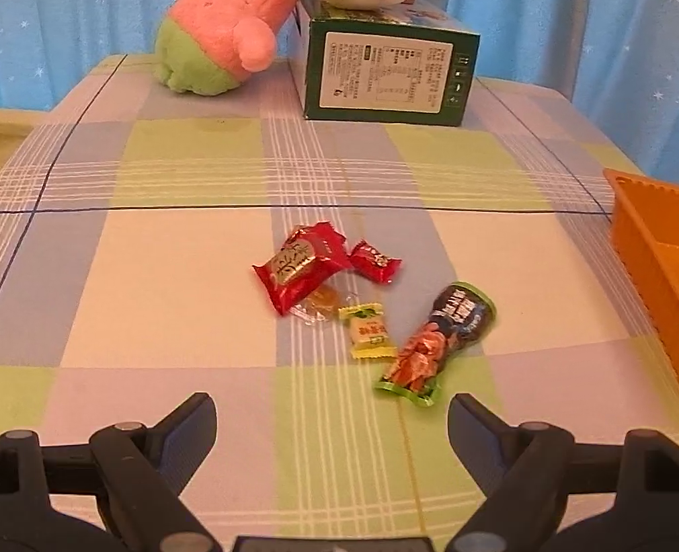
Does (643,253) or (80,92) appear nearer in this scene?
(643,253)

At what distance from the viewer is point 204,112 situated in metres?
0.565

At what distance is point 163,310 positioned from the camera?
34.1cm

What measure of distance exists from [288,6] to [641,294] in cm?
54.6

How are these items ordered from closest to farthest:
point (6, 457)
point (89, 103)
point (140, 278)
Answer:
point (6, 457) → point (140, 278) → point (89, 103)

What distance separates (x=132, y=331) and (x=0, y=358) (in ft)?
0.332

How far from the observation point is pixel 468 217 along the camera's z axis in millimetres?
469

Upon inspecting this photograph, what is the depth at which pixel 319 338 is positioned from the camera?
13.41 inches

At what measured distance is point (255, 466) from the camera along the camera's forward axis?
0.266 meters

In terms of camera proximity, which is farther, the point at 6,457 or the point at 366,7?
the point at 366,7

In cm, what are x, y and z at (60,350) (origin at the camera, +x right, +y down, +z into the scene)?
(-19.0, 5.0, 30.2)

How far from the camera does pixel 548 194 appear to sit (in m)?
0.522

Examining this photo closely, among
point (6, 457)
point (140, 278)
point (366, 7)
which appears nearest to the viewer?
point (6, 457)

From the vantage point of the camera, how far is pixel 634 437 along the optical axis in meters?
0.086

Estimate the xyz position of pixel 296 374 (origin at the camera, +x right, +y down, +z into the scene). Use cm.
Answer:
(-2.8, 6.3, 31.7)

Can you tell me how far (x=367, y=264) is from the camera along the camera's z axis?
38.3cm

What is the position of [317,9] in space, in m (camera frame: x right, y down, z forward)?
(-0.025, -0.312, 0.529)

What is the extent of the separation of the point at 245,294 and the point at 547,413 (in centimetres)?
23.0

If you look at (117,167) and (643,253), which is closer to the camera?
(643,253)

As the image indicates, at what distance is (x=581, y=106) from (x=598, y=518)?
1025 millimetres

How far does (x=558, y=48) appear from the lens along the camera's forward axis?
2.553 ft

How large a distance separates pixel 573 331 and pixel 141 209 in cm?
38.1

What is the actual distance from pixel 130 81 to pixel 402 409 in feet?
1.912
